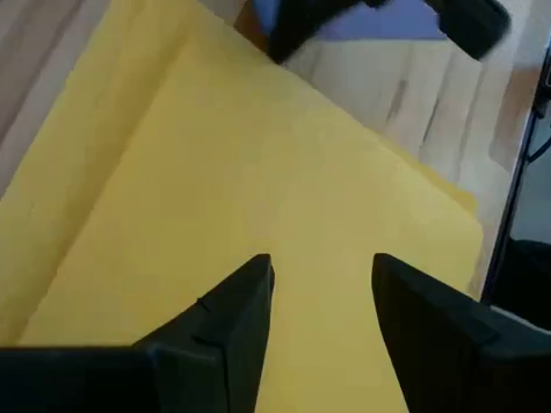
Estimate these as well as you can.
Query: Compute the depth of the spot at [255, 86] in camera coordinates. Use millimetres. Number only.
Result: 223
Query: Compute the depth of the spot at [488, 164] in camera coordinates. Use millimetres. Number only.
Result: 356
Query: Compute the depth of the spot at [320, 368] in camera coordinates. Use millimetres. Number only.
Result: 249
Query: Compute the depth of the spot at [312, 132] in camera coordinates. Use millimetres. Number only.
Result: 244
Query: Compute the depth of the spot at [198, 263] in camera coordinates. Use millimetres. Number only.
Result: 207
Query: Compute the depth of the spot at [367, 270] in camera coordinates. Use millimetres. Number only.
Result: 270
